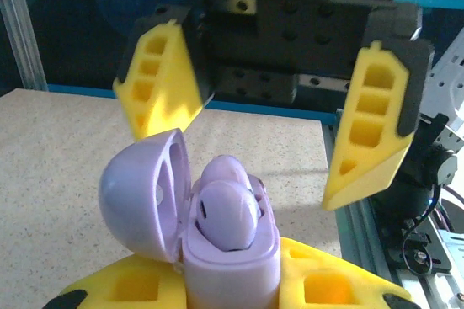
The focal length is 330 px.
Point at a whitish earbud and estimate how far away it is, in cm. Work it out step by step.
Position in the image: (227, 217)
Edge pixels: (227, 181), (227, 250)
Apparent size = 250 - 181 = 69 px
Real size: about 1.3 cm
Distance = focal length * real size / apparent size = 330 * 1.3 / 69 = 6.2 cm
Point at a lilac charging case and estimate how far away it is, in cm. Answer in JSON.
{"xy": [147, 195], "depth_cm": 5.8}
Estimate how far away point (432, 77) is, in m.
0.37
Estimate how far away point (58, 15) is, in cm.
72.7
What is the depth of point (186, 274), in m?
0.06
